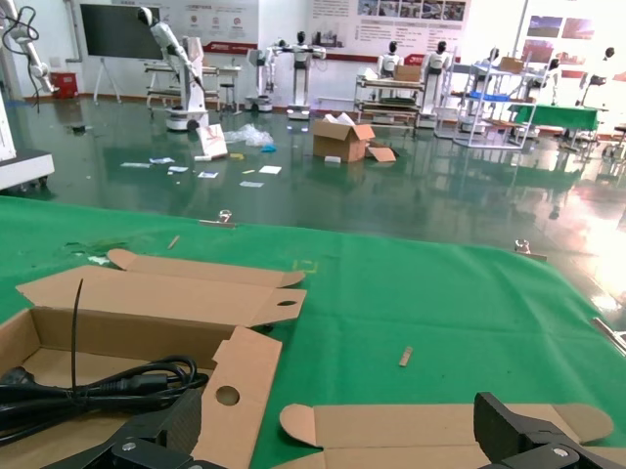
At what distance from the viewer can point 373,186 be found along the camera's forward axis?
336.9cm

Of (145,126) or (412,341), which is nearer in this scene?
(412,341)

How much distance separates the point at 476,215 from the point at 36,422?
116.48 inches

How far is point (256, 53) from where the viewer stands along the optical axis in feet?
18.27

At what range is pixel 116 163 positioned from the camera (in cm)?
346.5

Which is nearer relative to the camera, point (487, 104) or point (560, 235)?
point (560, 235)

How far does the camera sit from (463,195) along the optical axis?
320.8 cm

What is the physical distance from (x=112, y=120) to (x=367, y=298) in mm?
5229

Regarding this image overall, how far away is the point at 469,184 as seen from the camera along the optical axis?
11.311 feet

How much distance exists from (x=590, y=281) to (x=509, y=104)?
3237 millimetres

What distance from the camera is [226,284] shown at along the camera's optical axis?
0.52 metres

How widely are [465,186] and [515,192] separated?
44.0 centimetres

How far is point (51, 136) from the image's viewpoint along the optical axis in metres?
4.02

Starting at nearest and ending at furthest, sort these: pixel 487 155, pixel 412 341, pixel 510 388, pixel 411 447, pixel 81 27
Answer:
pixel 411 447 < pixel 510 388 < pixel 412 341 < pixel 487 155 < pixel 81 27

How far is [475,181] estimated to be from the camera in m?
3.53

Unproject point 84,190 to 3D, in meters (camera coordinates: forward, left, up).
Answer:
(2.851, 1.729, 0.353)

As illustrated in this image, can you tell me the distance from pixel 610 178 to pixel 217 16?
542.9cm

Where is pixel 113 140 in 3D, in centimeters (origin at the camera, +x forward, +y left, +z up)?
(409.8, 216.6, 104.4)

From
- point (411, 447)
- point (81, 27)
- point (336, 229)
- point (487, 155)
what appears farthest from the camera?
point (81, 27)

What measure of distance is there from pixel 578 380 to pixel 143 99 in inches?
243.44

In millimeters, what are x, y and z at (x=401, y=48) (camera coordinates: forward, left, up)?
(5267, -1195, 2613)

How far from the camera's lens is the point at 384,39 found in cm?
527.9
